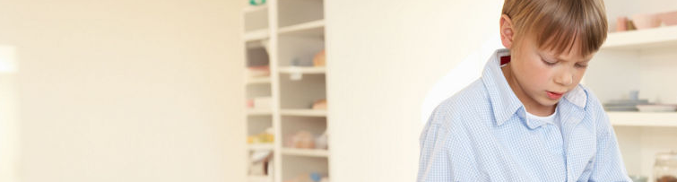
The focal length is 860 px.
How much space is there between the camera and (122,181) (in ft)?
20.6

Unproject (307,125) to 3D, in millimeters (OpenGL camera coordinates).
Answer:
(-186, -207, -5189)

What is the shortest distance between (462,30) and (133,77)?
8.58 feet

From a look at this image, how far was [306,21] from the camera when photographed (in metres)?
5.16

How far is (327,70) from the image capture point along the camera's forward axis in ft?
14.9

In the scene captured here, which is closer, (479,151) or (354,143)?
(479,151)

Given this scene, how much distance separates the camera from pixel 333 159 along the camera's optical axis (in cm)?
460

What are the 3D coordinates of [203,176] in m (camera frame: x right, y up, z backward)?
(-1.02, -0.65, -6.59)

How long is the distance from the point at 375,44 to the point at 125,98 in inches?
93.4

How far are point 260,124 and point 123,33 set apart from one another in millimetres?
1348

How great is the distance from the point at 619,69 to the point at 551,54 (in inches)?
92.7

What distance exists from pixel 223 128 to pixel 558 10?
5402 millimetres

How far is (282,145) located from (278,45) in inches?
23.9

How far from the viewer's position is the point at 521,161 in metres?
1.47

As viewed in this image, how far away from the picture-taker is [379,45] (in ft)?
15.2

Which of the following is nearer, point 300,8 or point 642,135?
point 642,135

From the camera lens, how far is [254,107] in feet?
17.8

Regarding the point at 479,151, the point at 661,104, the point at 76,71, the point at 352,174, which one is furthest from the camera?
the point at 76,71

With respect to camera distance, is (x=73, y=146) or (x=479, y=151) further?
(x=73, y=146)

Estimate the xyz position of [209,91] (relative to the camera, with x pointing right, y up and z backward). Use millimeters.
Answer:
(-971, -2, -6561)

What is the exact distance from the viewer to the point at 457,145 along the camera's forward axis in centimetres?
147

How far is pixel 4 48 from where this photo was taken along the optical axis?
577 cm

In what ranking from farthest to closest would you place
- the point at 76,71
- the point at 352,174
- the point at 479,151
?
the point at 76,71
the point at 352,174
the point at 479,151
